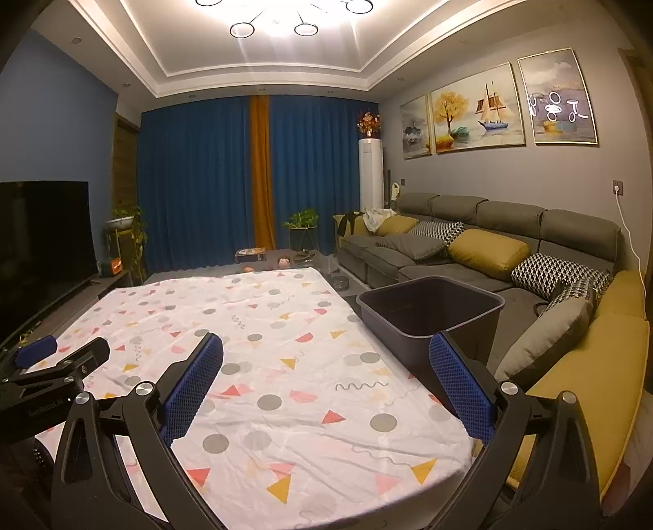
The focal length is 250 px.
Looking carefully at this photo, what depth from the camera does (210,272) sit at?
2.96m

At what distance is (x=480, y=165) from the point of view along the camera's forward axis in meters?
1.86

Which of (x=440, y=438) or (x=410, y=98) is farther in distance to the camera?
(x=410, y=98)

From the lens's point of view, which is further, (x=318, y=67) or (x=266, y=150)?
(x=266, y=150)

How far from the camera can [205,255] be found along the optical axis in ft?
10.39

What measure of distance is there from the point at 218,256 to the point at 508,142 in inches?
139.91

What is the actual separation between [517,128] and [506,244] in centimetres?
102.8

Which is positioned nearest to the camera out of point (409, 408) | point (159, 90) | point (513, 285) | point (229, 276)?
point (409, 408)

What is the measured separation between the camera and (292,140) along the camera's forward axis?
10.379ft

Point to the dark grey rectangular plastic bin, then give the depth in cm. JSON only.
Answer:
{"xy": [429, 314], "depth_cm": 55.8}

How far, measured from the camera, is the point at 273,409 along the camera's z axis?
27.5cm

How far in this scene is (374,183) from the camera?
330.1 centimetres

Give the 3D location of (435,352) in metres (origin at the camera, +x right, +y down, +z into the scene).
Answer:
(0.050, 0.038, 0.102)

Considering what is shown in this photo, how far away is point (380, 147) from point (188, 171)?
2.65 metres

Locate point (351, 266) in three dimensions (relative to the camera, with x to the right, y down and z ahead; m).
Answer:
(0.280, -0.010, 2.691)

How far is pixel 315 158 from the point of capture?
3.31m

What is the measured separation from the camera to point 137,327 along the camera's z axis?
446mm

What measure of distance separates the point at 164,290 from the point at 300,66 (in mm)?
3105
